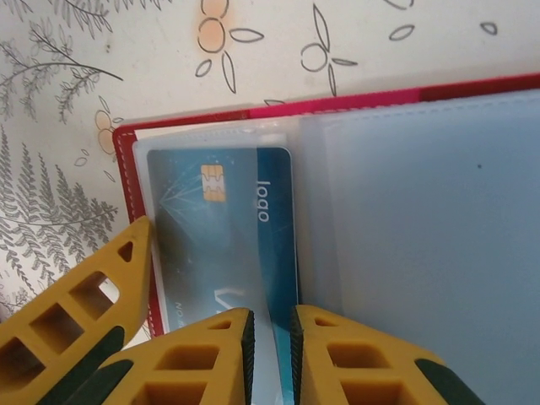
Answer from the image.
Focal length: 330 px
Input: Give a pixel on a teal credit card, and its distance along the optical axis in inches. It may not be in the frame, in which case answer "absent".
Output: (211, 228), 4.0 inches
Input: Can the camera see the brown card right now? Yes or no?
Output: No.
